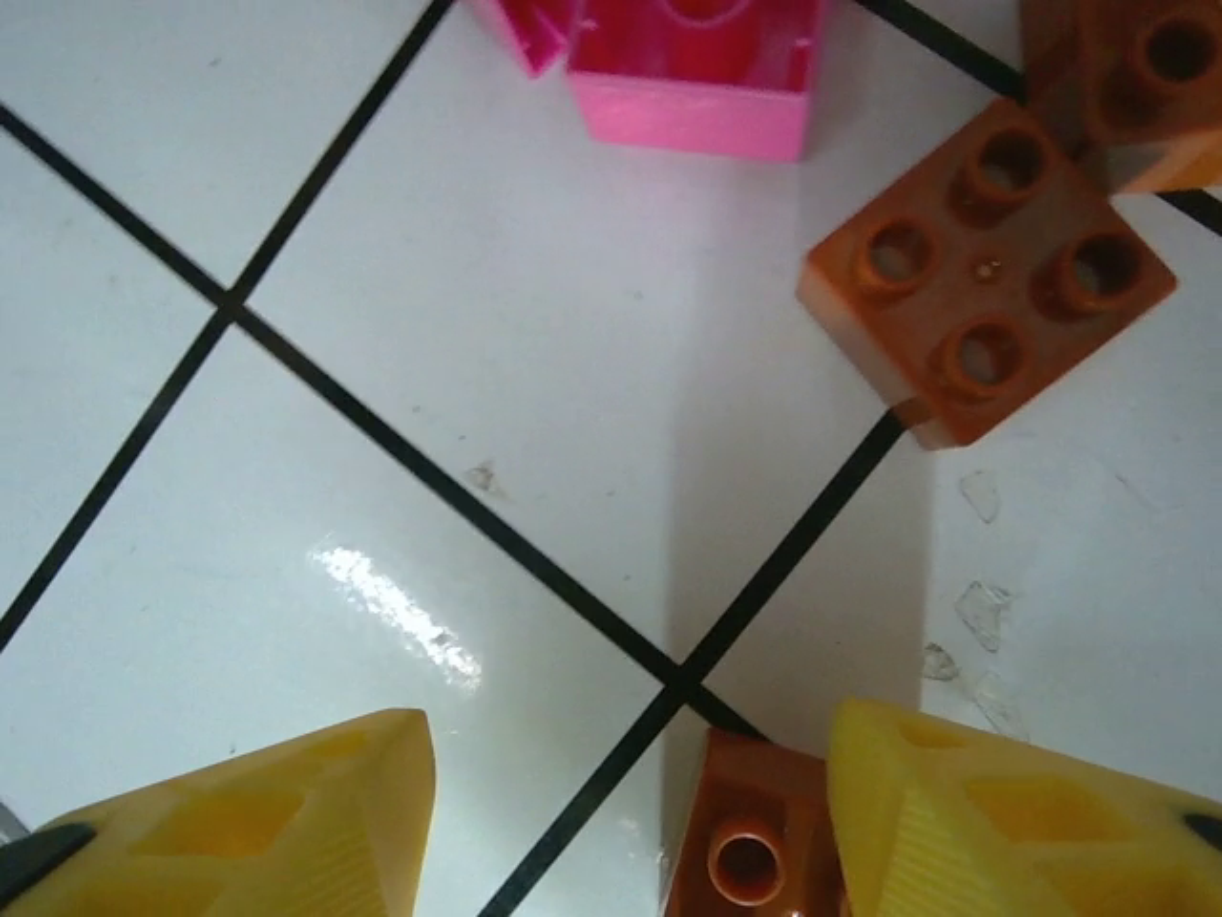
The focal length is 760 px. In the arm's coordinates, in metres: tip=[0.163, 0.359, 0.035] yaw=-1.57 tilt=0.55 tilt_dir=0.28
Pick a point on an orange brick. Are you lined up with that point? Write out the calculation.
Orange brick: pixel (990, 268)
Spot straight below the gripper: (652, 697)
Gap right in the image: about 0.045 m
Gap up in the image: about 0.058 m
Image right, in the arm's axes = (cos(yaw), sin(yaw)) = (cos(-1.57), sin(-1.57)) = (0.001, -1.000)
Image up, in the arm's axes = (-sin(yaw), cos(yaw)) = (1.000, 0.001)
Move = gap right * image right + gap up * image up = 0.045 * (0.001, -1.000) + 0.058 * (1.000, 0.001) = (0.058, -0.045) m
Target = tip + move = (0.163, 0.359) + (0.058, -0.045) = (0.221, 0.314) m
Length of the move = sqrt(0.058^2 + (-0.045)^2) = 0.073 m
Lined up (within 0.02 m)? 0.073 >= 0.02, so no
